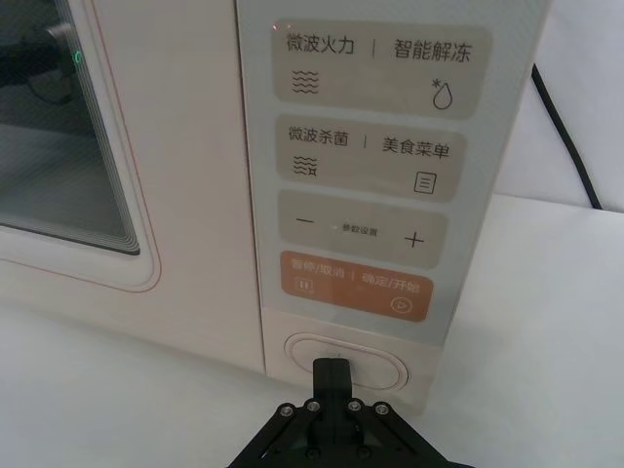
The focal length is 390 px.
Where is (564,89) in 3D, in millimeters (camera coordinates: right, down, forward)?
(222, -135, 339)

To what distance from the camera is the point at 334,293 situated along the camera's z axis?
6.04 inches

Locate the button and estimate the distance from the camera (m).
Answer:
[373, 370], 0.171 m

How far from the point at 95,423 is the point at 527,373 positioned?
0.780 feet

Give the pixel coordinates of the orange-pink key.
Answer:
(355, 286)

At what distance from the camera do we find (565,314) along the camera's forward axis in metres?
0.26

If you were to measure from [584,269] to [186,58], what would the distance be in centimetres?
32.4

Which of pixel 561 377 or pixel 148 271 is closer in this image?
pixel 148 271

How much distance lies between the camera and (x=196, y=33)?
11.4 cm

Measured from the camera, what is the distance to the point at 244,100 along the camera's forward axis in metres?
0.12

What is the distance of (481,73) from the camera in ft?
0.32

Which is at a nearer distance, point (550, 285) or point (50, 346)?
point (50, 346)

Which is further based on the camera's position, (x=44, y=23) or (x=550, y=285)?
(x=550, y=285)

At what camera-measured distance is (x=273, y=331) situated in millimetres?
177

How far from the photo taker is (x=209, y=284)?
0.573 feet

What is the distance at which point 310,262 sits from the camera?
0.15 meters

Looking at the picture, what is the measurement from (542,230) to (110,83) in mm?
359

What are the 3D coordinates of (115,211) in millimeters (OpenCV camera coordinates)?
(-91, -13, 173)
